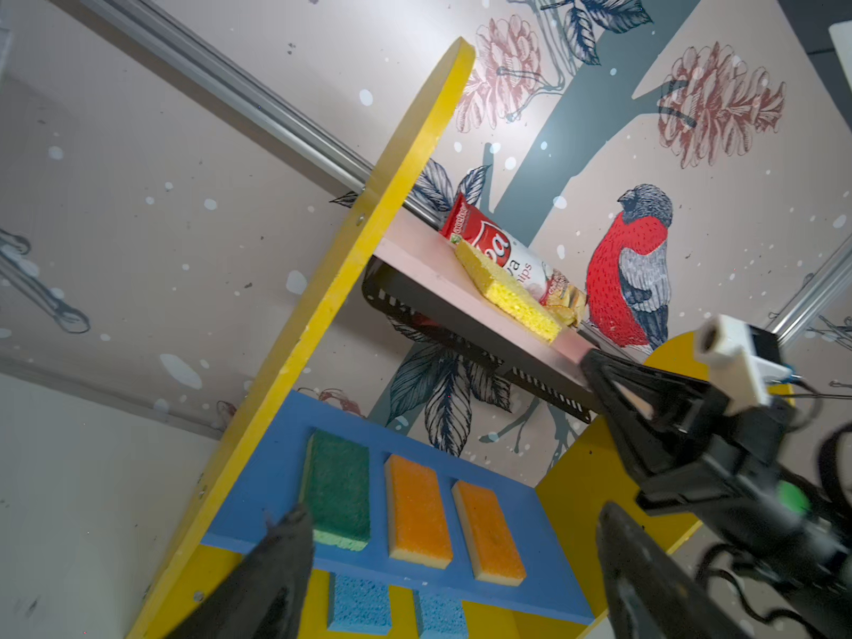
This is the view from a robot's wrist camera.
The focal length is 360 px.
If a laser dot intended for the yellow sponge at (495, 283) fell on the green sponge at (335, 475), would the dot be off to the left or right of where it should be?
left
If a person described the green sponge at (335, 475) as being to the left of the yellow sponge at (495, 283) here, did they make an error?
no
